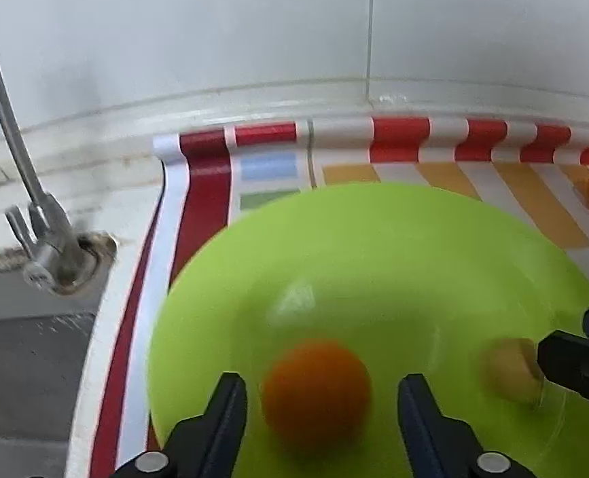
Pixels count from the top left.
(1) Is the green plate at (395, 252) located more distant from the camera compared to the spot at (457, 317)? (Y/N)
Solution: Y
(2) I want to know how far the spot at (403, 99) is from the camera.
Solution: It's 300 mm away.
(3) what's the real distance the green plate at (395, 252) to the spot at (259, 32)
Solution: Close to 174 mm.
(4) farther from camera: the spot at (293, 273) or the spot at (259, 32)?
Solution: The spot at (259, 32) is further.
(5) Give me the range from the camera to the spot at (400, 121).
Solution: I'd estimate 284 mm.
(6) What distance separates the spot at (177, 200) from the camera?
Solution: Close to 289 mm.
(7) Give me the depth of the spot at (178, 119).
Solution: 291 mm.
